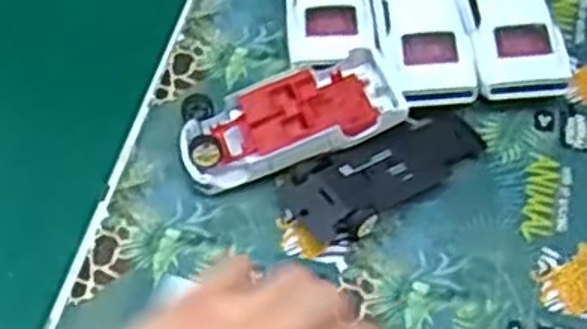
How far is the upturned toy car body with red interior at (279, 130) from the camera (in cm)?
52.2
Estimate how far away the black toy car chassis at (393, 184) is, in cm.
50.6
